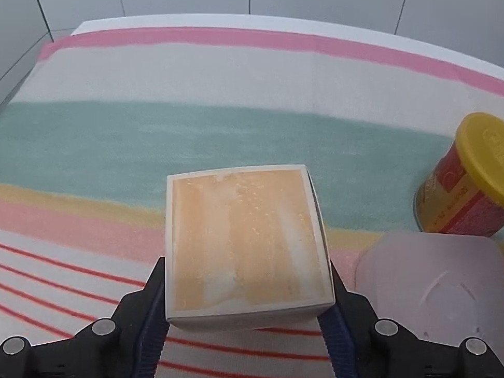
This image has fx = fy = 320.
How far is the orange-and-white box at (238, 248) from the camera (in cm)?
9.9
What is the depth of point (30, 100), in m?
0.229
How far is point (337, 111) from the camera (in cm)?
21.2
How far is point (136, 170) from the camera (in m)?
0.184
